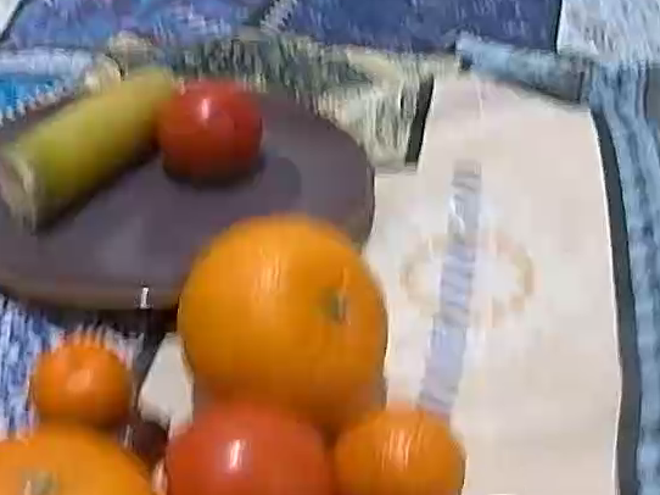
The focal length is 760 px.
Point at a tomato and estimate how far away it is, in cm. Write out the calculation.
Pixel: (206, 127)
Edge pixels: (157, 132), (262, 132)
Size in pixels = 262 - 157 = 105 px
Actual size ≈ 4.8 cm
Depth = focal length * actual size / size in pixels = 760 * 4.8 / 105 = 34.7 cm
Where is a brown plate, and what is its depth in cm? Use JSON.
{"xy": [126, 248], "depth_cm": 31.4}
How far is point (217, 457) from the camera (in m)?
0.188
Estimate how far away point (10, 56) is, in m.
0.527
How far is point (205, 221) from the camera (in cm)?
32.8
